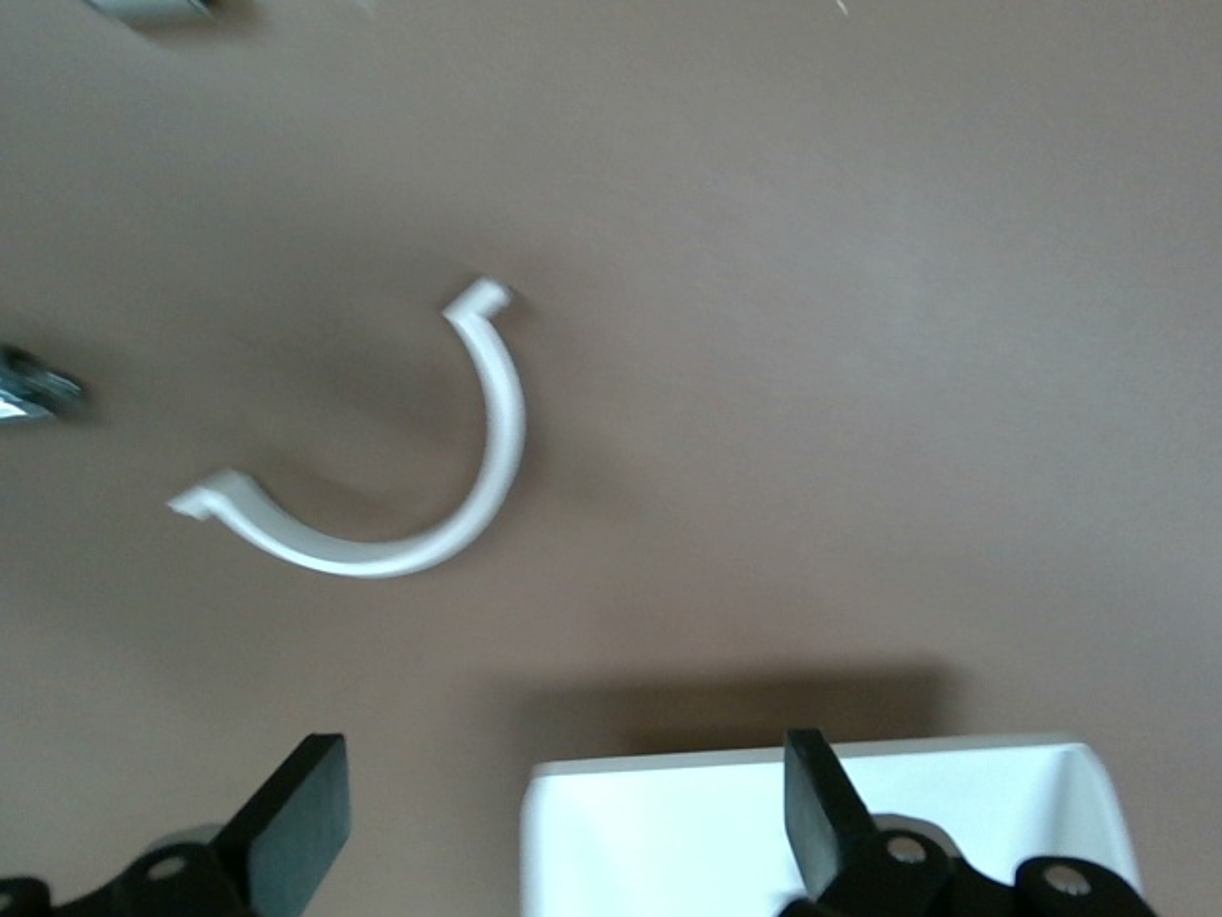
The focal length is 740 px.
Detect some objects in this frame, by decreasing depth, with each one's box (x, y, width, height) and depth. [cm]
1. white curved plastic piece: [170, 279, 355, 300]; 36.7 cm
2. white plastic container: [521, 736, 619, 181]; 36.4 cm

